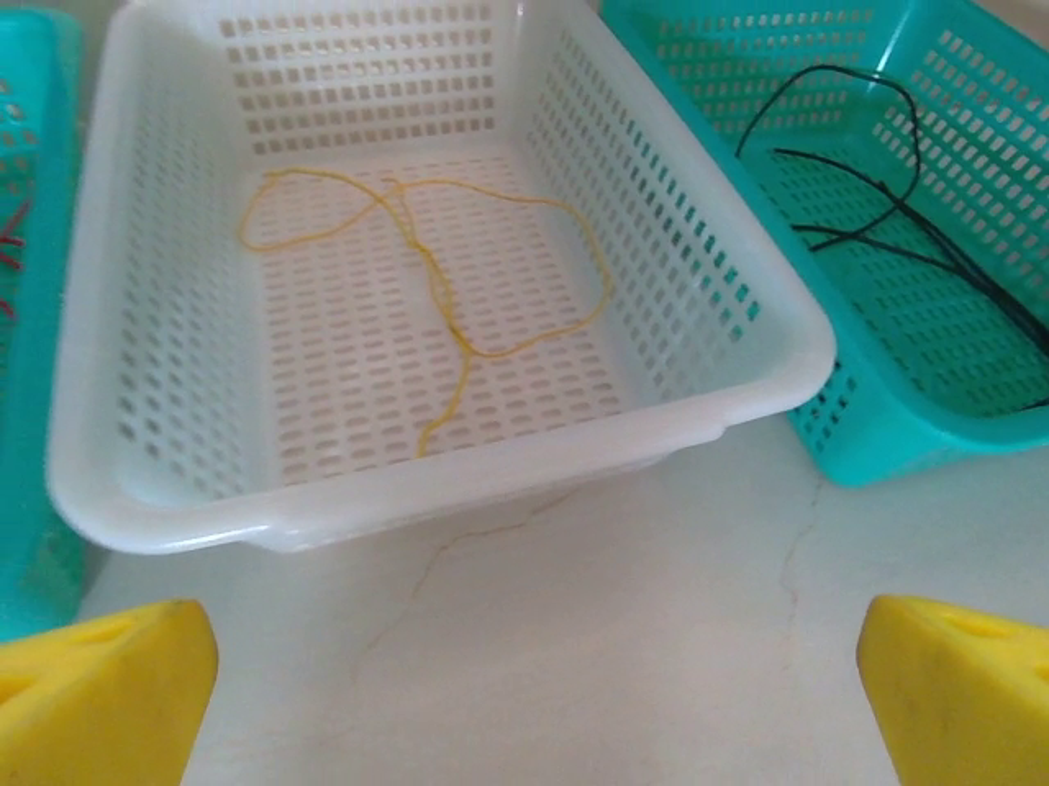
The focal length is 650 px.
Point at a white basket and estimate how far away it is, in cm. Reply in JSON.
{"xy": [246, 397], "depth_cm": 31.5}
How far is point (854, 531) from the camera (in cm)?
30.6
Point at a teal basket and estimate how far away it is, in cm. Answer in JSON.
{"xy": [920, 315], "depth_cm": 39.4}
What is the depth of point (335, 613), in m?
0.268
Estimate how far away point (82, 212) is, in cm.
24.8
